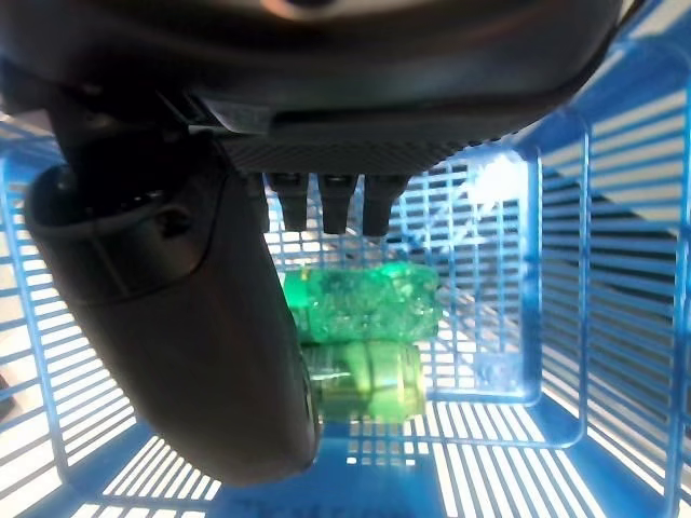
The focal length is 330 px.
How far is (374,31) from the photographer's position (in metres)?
0.041

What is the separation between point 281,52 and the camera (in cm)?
4.2

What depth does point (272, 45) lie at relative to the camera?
4.1 centimetres

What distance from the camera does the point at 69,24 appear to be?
0.123 feet

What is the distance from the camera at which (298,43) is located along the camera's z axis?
4.1cm

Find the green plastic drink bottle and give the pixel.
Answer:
(361, 307)

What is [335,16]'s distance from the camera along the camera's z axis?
4.2 cm
